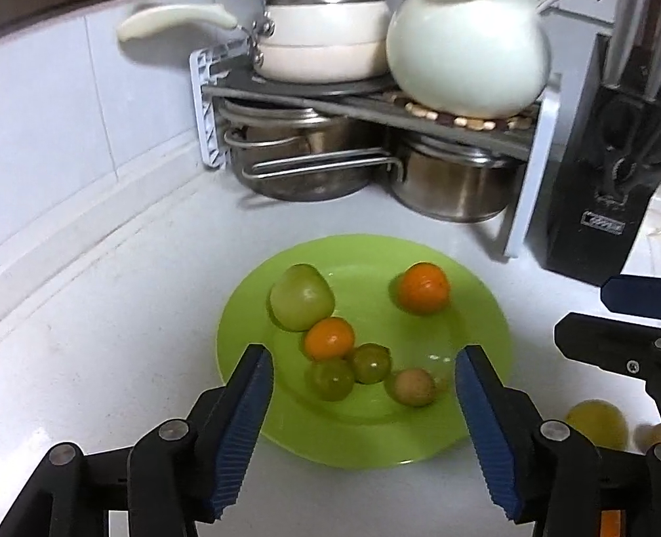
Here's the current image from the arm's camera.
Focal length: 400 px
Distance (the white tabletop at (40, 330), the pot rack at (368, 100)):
15 in
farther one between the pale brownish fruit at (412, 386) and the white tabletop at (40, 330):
the white tabletop
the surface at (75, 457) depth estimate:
3 in
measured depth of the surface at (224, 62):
17 in
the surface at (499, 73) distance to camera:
11 in
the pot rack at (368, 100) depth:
14 in
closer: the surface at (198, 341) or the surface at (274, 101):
the surface at (198, 341)
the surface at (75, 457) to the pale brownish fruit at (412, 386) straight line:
8 in
